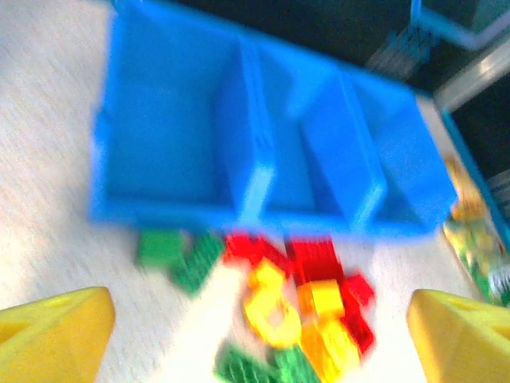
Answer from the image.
Along the camera's axes, how far is it from the blue tray at 231,128 to the yellow brick at 319,295 in each of left/right, up/down and forward/back? Give it in cm.
right: 10.3 centimetres, down: 19.6 centimetres, back: 1.6 centimetres
I'm curious, is the yellow brick at 319,295 wider than 3.6 centimetres? (Y/N)
Y
Compared with the small green brick at 160,247, is the yellow brick at 319,295 further right or left in the photo?
right
